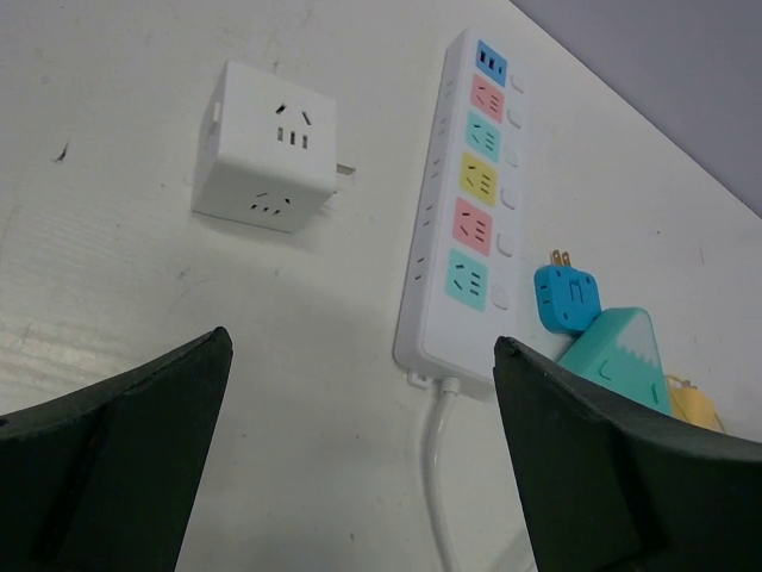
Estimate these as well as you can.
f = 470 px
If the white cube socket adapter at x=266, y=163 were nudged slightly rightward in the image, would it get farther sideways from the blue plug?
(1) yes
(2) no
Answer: (2)
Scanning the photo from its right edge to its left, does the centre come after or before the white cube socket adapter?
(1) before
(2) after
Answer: (1)
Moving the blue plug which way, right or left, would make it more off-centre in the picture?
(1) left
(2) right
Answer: (2)
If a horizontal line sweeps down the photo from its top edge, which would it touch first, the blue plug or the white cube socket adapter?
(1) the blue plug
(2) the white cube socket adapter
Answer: (2)
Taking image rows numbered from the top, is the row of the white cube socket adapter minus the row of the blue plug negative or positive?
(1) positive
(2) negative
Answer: (2)
